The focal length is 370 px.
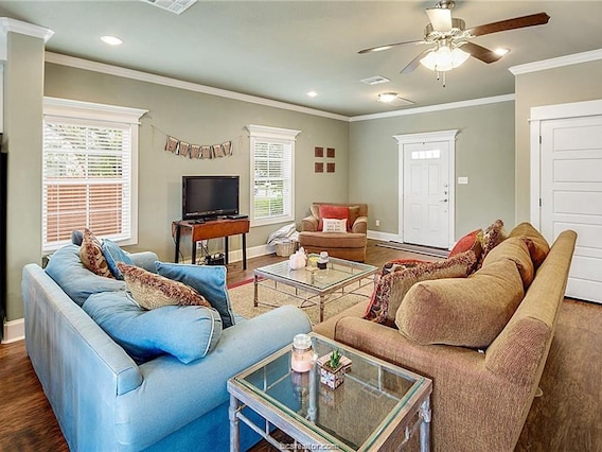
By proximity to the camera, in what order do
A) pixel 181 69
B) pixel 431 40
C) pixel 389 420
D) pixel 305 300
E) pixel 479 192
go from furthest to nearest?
pixel 479 192 > pixel 181 69 > pixel 305 300 > pixel 431 40 > pixel 389 420

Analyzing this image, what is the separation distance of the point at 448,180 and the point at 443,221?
74cm

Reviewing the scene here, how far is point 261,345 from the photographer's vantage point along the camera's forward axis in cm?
171

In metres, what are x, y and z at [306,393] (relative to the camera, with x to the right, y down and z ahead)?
(0.02, 0.65, 1.44)

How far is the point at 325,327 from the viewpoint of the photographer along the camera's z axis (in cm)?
215

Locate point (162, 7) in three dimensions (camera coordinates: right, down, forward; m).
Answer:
(-1.04, -1.64, 2.84)

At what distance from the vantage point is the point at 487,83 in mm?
5055

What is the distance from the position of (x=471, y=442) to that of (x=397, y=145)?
6578 millimetres

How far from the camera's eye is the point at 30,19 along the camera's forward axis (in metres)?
3.06

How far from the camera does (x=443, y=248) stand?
685 centimetres

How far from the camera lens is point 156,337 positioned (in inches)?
57.7

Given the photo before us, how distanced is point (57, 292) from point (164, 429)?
1051 millimetres

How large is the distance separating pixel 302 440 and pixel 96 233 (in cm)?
409

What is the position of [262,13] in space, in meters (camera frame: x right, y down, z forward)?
(-0.30, -1.67, 2.93)

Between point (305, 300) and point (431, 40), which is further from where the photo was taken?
point (305, 300)

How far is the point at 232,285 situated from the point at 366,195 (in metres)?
4.30

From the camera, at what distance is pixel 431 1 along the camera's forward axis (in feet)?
8.79

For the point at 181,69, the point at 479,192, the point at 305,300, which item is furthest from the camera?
the point at 479,192

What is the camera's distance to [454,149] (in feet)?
21.6

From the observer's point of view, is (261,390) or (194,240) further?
(194,240)

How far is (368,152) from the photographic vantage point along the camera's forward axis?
25.6 feet

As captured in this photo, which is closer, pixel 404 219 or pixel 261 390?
pixel 261 390

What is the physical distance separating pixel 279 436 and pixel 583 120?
167 inches
